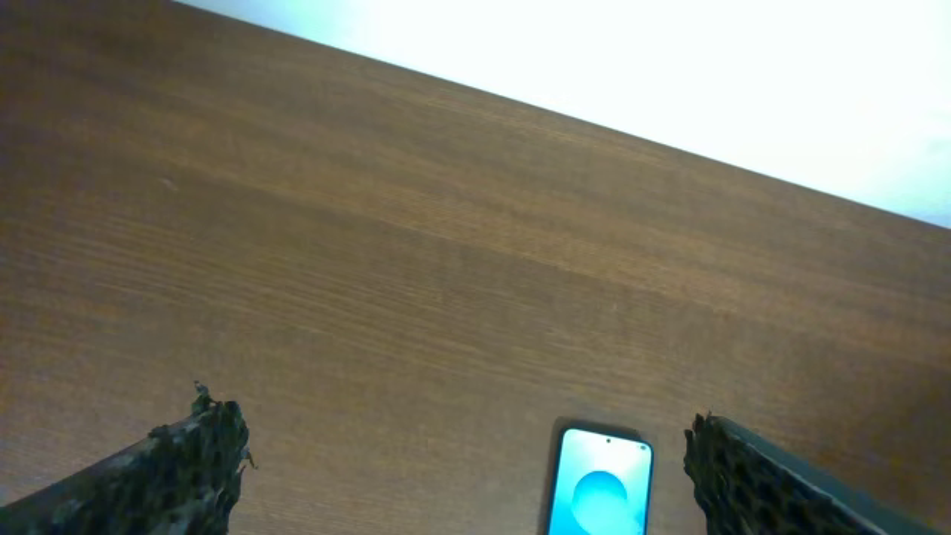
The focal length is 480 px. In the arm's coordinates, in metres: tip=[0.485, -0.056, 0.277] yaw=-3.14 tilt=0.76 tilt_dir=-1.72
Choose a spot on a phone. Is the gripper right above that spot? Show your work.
Phone: at (599, 492)
Spot straight below the gripper: (418, 419)
Gap right in the image ≈ 0.139 m
Gap up in the image ≈ -0.052 m
Image right, in the arm's axes = (cos(yaw), sin(yaw)) = (cos(-3.14), sin(-3.14)) = (-1.000, -0.002)
Image up, in the arm's axes = (-sin(yaw), cos(yaw)) = (0.002, -1.000)
Move = gap right · image right + gap up · image up = 0.139 · (-1.000, -0.002) + (-0.052) · (0.002, -1.000) = (-0.139, 0.052) m
New position = tip + move = (0.485, -0.056) + (-0.139, 0.052) = (0.346, -0.004) m
Length of the move = √((-0.139)² + 0.052²) = 0.148 m
Lined up (within 0.02 m)? 0.148 ≥ 0.02, so no
